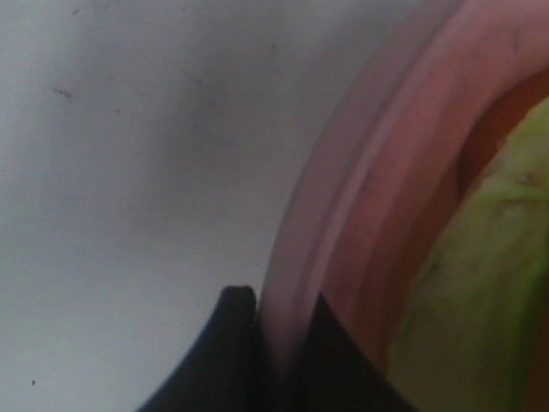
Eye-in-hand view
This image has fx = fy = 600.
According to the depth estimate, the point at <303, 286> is 0.096 m from the camera.
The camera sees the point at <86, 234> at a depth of 0.204 m.
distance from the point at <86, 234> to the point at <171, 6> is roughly 0.083 m
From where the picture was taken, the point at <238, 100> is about 0.216 m away.
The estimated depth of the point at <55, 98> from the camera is 0.191 m.
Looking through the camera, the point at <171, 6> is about 0.200 m away.
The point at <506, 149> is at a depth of 0.124 m.
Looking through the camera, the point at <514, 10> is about 0.127 m away.
